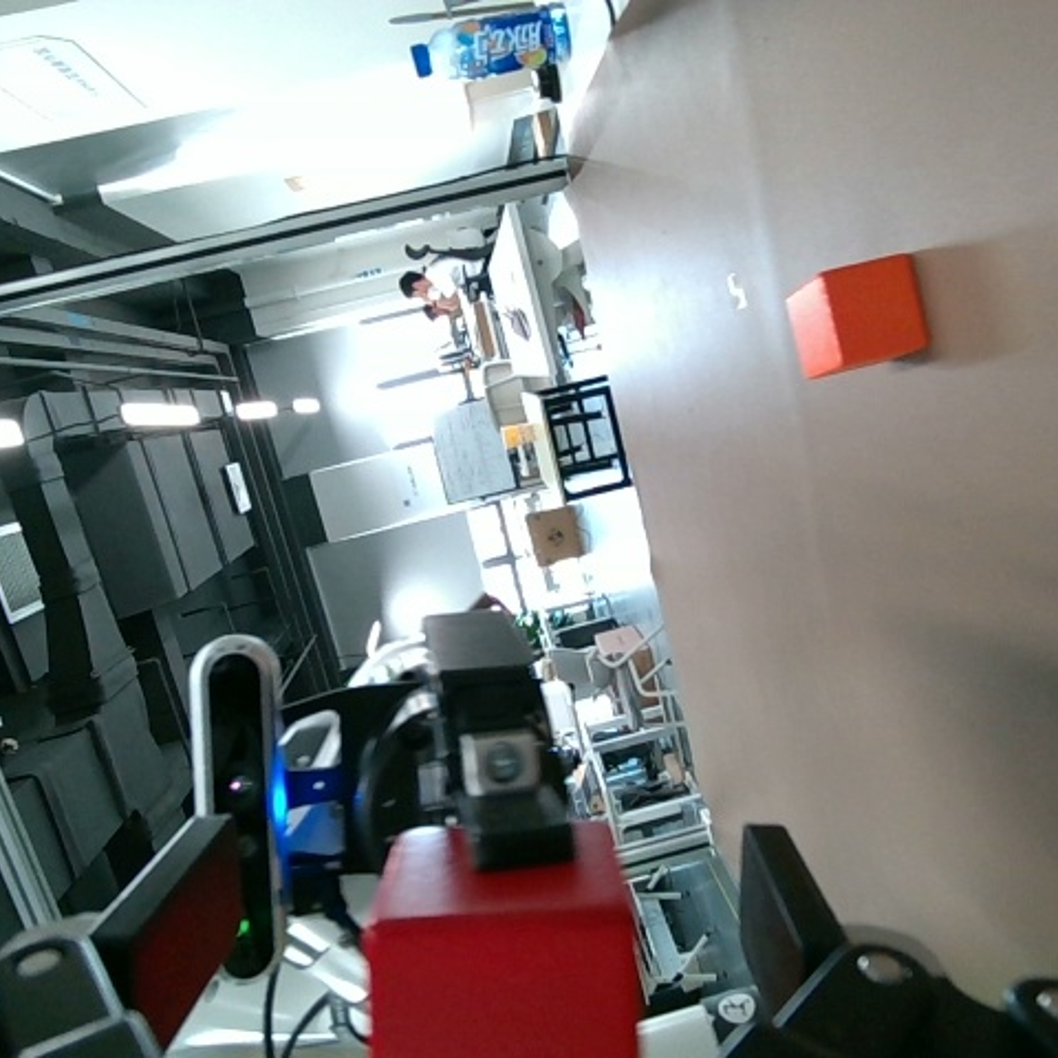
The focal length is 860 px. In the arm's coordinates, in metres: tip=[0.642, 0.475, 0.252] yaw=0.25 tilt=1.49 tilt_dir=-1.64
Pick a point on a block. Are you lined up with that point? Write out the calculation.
Block: at (499, 959)
Going straight down, the gripper lands at: (498, 843)
Offset right in the image ≈ 0.018 m
Offset up in the image ≈ 0.010 m, ignoring height (the point only appears below the landing spot because of the viewpoint)
Image right, in the arm's axes = (cos(yaw), sin(yaw)) = (cos(0.25), sin(0.25)) = (0.969, 0.247)
Image up, in the arm's axes = (-sin(yaw), cos(yaw)) = (-0.247, 0.969)
Move = offset right × image right + offset up × image up = 0.018 × (0.969, 0.247) + 0.010 × (-0.247, 0.969) = (0.015, 0.014) m
New position = tip + move = (0.642, 0.475) + (0.015, 0.014) = (0.657, 0.489) m
Length of the move = √(0.015² + 0.014²) = 0.021 m
Lined up (within 0.02 m)? 0.021 ≥ 0.02, so no
